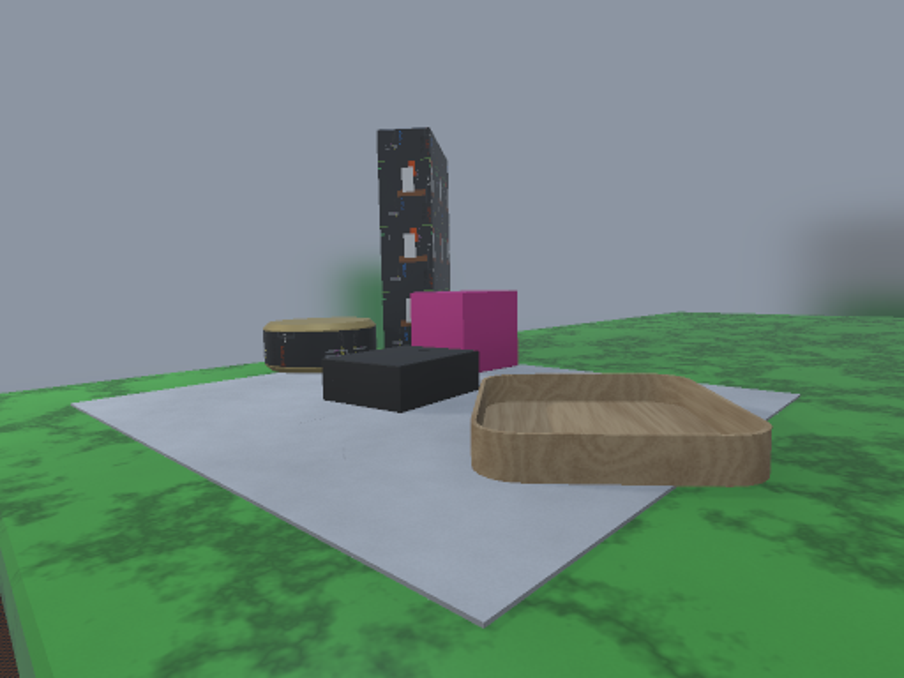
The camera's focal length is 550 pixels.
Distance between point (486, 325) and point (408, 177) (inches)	5.3 inches
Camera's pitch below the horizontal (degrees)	6°
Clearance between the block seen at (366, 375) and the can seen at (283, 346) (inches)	2.4 inches
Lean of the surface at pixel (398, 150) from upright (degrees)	0°
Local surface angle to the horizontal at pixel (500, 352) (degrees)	90°
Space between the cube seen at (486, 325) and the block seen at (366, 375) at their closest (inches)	1.3 inches
